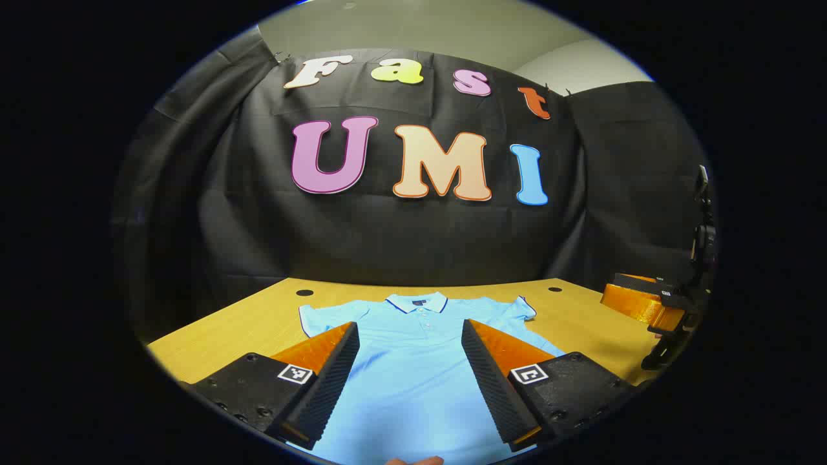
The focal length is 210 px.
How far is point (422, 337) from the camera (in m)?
0.324
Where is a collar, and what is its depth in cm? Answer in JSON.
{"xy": [435, 302], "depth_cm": 48.9}
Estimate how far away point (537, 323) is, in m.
0.340
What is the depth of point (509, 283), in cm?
69.6
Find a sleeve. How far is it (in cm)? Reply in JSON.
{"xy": [320, 320], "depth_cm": 35.7}
